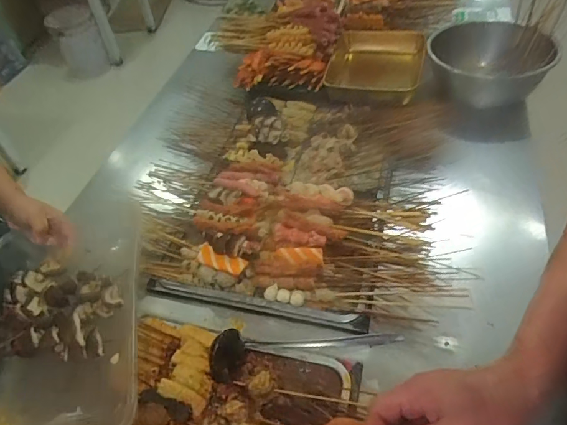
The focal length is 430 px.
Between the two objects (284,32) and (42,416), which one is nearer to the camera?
(42,416)

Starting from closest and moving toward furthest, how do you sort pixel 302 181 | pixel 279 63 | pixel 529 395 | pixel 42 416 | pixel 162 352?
pixel 529 395, pixel 42 416, pixel 162 352, pixel 302 181, pixel 279 63

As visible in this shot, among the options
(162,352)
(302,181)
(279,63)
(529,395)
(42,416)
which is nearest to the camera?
(529,395)

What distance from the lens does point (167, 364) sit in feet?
2.341

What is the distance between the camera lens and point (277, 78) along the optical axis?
3.617 ft

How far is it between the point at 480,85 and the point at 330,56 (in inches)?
15.07

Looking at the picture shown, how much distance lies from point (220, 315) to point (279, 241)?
16.7cm

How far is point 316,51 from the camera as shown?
1128 mm

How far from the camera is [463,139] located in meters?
0.985

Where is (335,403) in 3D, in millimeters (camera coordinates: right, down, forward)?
(75, 275, 619)

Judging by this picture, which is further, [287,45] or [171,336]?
[287,45]

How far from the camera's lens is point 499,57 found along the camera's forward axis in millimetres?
1082

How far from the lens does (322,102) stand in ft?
3.556

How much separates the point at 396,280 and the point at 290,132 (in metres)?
0.442

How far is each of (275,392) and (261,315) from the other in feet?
0.516

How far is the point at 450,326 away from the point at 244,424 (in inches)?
14.19

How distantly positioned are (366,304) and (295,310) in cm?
12.1

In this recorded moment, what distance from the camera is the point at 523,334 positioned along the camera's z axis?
378 mm

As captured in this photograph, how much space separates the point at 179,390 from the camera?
655 millimetres

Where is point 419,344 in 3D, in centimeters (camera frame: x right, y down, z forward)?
(21.9, 21.3, 69.5)

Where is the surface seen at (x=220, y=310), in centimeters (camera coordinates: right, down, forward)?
(-11.2, 17.5, 76.6)

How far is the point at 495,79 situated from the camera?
3.386 feet

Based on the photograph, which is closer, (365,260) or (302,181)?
(365,260)
